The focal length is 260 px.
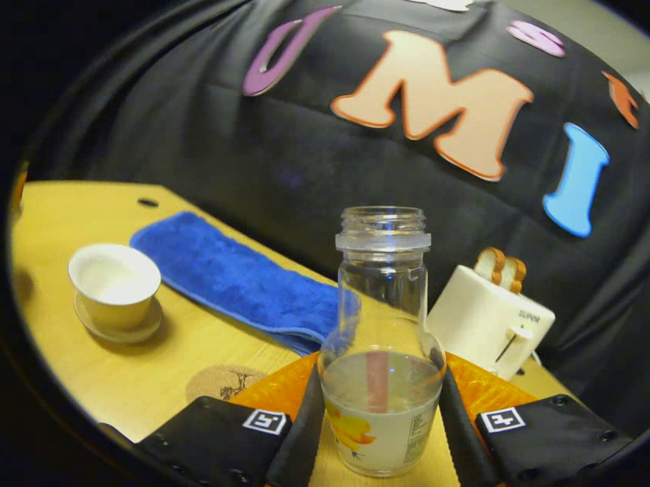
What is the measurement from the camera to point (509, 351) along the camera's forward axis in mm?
211

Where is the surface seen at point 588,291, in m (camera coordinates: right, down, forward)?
(0.632, 0.140, 0.337)

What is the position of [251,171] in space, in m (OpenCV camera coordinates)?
(-0.174, -0.180, 0.527)

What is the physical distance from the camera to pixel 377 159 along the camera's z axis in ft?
1.470

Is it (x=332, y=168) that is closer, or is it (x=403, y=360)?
(x=403, y=360)

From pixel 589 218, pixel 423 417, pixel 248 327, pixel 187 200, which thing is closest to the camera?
pixel 423 417

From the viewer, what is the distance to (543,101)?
0.317 m

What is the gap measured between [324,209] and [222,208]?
25.9 centimetres

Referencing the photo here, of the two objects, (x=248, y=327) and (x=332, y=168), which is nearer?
(x=248, y=327)

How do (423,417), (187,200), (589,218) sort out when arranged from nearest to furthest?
1. (423,417)
2. (589,218)
3. (187,200)

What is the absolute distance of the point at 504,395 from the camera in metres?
0.065

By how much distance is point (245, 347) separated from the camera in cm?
24.0

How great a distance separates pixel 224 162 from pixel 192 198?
13.4 cm

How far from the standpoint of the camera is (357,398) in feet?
0.285

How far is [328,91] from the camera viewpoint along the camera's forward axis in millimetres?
445

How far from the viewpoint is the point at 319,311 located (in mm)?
317

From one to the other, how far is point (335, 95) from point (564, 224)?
600 mm

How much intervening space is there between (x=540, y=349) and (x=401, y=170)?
2.044 ft

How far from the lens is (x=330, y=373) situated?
3.94 inches

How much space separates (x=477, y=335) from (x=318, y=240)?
1.210ft

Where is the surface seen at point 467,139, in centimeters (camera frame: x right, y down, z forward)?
(26.8, -23.8, 38.8)

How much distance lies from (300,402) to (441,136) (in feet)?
1.657

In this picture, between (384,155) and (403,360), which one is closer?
(403,360)
